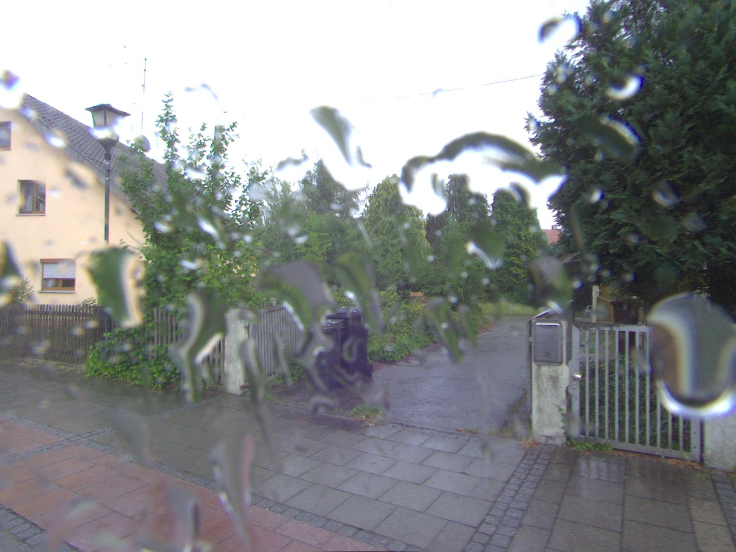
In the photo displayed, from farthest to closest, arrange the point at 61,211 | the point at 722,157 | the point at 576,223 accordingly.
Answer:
the point at 61,211 > the point at 576,223 > the point at 722,157

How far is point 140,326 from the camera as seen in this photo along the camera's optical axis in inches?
275

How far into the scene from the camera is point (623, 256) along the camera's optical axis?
439 cm

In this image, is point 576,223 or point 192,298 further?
point 192,298

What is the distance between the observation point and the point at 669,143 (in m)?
3.68

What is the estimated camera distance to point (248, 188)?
8.18 metres

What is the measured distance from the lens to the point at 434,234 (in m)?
34.9

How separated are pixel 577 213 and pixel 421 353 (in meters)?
5.27

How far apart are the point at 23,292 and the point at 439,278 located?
630 inches

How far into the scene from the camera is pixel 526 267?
36.8 meters

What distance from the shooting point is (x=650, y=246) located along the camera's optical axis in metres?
3.91

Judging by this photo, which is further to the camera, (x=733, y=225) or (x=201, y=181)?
(x=201, y=181)

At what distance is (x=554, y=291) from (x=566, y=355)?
92.4 ft

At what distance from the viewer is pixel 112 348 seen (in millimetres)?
6893

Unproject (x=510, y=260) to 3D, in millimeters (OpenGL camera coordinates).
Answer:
(12086, 1246, -38267)

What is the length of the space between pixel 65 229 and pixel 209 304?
12698 millimetres

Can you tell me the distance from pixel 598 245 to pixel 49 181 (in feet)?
58.3

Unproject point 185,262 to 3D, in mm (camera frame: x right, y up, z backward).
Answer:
(-2897, 206, -7163)

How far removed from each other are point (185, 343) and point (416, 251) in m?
15.7

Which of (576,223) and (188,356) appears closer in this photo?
(576,223)

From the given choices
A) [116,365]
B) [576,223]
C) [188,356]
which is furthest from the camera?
[116,365]

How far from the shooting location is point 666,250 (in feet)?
12.6

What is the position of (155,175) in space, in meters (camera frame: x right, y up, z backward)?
(-3.14, 1.41, -6.67)
